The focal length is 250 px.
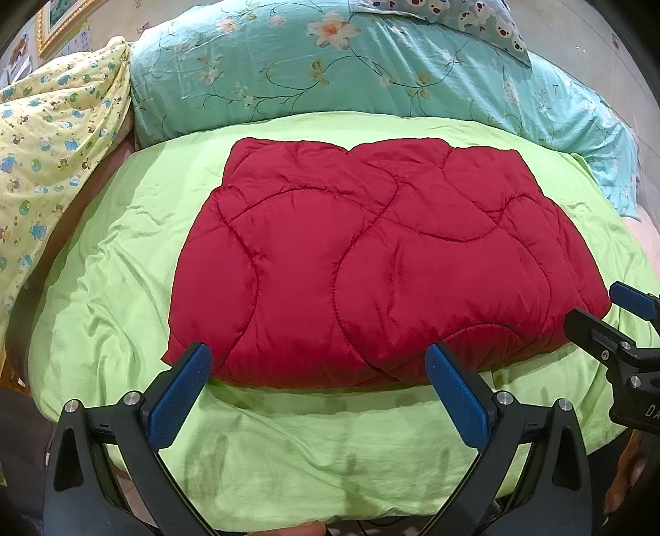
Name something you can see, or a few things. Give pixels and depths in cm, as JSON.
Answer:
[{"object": "green sheet", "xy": [124, 256], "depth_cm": 31.9}]

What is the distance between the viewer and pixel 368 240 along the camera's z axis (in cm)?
20.1

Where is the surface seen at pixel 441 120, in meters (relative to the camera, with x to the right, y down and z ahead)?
(0.319, -0.389, 0.523)

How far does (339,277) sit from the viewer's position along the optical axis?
0.611 ft

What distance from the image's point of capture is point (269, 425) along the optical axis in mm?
201

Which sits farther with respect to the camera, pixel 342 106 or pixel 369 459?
pixel 342 106

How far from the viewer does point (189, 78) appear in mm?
440

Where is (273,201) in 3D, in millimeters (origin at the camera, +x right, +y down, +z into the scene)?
(-43, -65, 235)

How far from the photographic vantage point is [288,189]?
0.798ft

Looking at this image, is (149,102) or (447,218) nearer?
(447,218)

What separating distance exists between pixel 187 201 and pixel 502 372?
532 millimetres

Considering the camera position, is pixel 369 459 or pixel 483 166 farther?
pixel 483 166

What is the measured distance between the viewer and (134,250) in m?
0.337

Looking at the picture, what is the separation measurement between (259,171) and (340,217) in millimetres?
115

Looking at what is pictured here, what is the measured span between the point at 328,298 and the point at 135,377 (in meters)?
0.228

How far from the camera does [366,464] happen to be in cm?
17.5

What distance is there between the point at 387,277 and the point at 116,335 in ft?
1.011

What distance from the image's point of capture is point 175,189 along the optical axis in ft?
1.409
